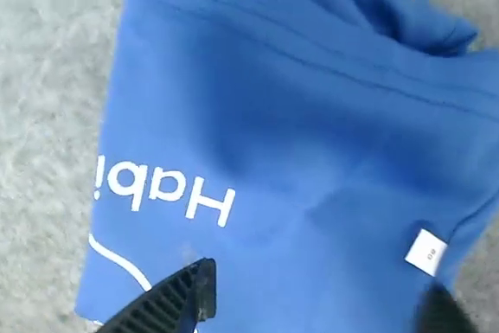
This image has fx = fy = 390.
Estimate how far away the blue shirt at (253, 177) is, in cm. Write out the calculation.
Real size ≈ 17.3 cm
Endpoints: (98, 152), (491, 217)
Apparent size = sqrt((491 - 98)^2 + (217 - 152)^2) = 398 px
Depth = focal length * real size / apparent size = 390 * 17.3 / 398 = 17.0 cm
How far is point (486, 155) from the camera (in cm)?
16.0
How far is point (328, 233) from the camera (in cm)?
17.7
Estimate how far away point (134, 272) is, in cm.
19.1
